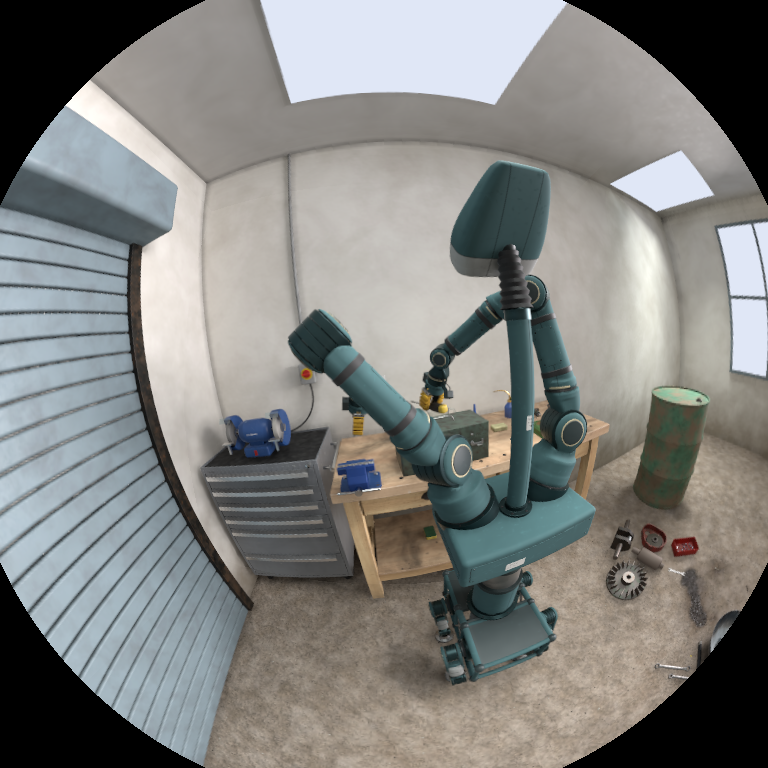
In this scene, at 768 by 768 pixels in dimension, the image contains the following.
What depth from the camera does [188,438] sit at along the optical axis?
1.078 metres

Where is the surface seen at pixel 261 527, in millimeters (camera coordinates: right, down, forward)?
(-673, 788, 1136)

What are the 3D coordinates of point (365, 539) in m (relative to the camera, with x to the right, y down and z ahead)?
(-0.088, 0.737, 1.054)

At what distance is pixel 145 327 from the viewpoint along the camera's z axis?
81.4 centimetres

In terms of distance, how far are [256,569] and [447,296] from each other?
6.971ft

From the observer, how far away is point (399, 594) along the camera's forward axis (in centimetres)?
116.8

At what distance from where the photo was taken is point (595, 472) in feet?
5.883

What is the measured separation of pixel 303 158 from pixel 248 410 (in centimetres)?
177.5

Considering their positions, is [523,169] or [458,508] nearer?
[523,169]

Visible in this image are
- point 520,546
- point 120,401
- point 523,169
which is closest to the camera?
point 523,169

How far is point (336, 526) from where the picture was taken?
1.170 meters

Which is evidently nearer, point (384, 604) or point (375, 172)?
point (384, 604)

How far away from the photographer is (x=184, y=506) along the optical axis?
2.813 ft

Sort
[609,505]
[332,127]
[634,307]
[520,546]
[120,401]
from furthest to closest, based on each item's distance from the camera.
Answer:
[634,307]
[609,505]
[332,127]
[120,401]
[520,546]

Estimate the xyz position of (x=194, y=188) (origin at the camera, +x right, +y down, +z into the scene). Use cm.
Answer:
(-130.5, -134.6, 103.4)

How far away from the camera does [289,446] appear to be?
4.278 ft

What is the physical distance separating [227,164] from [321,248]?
3.439 feet

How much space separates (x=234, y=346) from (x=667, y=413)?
3.040 meters

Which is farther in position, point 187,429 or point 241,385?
point 241,385

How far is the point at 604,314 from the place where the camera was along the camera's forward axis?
155.8 cm

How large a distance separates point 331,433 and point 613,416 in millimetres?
2541

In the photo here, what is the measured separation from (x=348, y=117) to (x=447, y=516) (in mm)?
2007

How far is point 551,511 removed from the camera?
18.88 inches
